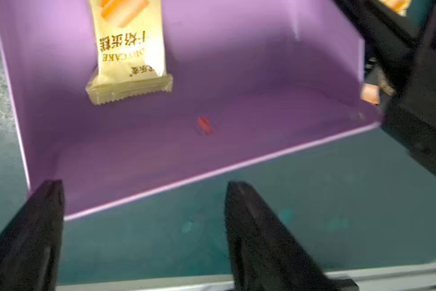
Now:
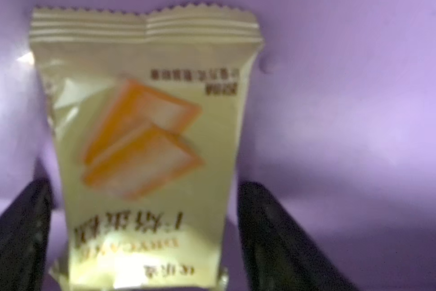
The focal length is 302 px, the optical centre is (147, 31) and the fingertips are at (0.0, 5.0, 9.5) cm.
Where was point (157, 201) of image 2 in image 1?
[133, 26]
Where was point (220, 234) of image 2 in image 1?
[162, 53]
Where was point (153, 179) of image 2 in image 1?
[130, 14]
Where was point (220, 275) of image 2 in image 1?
[167, 75]
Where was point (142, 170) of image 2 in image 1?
[125, 10]
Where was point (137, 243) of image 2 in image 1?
[127, 53]
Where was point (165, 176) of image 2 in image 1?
[135, 12]
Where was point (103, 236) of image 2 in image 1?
[112, 49]
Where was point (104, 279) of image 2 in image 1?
[113, 76]
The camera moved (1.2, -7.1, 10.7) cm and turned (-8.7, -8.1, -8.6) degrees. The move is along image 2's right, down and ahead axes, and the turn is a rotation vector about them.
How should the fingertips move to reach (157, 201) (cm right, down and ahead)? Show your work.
Match in image 1: (133, 26)
Lens distortion: small
Corrected for the turn = (133, 26) rotated by (8.7, 8.1, 8.6) degrees = (180, -19)
Shift in y = -19 - 201 = -220 px
Pixels from centre = -19 - 31 = -50 px
Depth = (focal length × move down - pixels from centre × move ahead) / shift = (302 × (-7.1) - (-50) × 10.7) / (-220) = (-2144.2 - (-535)) / (-220) = -1609.2 / (-220) = 7.3 cm
Right of the camera ≈ 0.3 cm
Down from the camera ≈ 3.8 cm
From the fingertips = (right, down, depth) - fingertips = (0.3, 3.8, 7.3) - (0.0, 5.0, 9.5) = (0.3, -1.2, -2.2) cm
Between the fingers? no
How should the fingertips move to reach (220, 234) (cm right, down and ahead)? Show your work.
Match in image 1: (162, 53)
Lens distortion: small
Corrected for the turn = (162, 53) rotated by (8.7, 8.1, 8.6) degrees = (205, 12)
Shift in y = 12 - 234 = -222 px
Pixels from centre = 12 - 31 = -19 px
Depth = (focal length × move down - pixels from centre × move ahead) / shift = (302 × (-7.1) - (-19) × 10.7) / (-222) = (-2144.2 - (-203.3)) / (-222) = -1940.9 / (-222) = 8.7 cm
Right of the camera ≈ 2.1 cm
Down from the camera ≈ 5.5 cm
From the fingertips = (right, down, depth) - fingertips = (2.1, 5.5, 8.7) - (0.0, 5.0, 9.5) = (2.1, 0.5, -0.8) cm
Between the fingers? maybe
